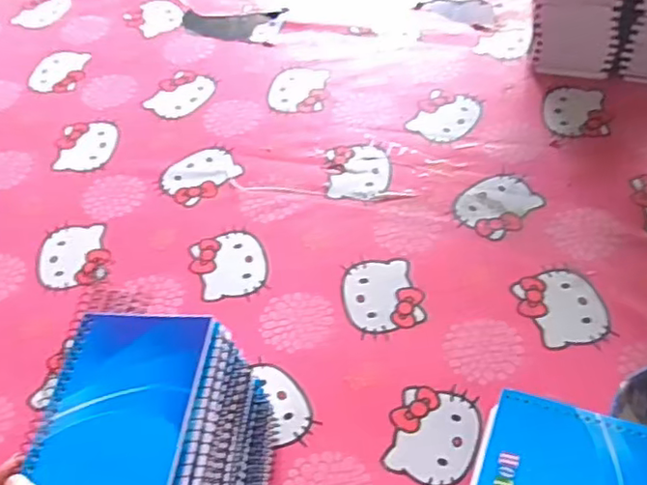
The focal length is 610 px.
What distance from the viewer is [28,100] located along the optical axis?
32.55 inches

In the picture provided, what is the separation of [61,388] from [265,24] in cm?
61.6

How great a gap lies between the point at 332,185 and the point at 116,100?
0.314m

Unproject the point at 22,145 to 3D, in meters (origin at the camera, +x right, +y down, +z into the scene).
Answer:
(-0.346, -0.110, 0.774)

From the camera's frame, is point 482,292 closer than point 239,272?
Yes

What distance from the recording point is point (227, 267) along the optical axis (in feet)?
2.028

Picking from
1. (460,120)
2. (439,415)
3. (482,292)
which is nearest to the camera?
(439,415)

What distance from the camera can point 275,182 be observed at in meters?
0.677

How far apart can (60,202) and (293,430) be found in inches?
15.11

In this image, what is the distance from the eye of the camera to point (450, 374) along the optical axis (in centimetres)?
50.7

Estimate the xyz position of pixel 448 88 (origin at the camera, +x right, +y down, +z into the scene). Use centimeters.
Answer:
(14.8, -17.9, 72.4)

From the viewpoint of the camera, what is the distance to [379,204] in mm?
633

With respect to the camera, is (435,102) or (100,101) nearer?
(435,102)

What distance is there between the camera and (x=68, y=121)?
2.586 ft

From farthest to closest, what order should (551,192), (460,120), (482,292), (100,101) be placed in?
(100,101) → (460,120) → (551,192) → (482,292)

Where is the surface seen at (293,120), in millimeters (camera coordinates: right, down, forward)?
(-32, -139, 731)

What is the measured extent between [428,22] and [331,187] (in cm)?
29.4

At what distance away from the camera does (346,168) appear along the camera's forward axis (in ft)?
2.208

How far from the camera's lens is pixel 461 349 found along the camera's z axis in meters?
0.520

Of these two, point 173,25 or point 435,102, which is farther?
point 173,25

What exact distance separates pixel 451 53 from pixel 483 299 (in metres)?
0.354

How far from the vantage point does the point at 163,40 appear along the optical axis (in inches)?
33.75

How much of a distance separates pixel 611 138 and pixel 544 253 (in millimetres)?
174
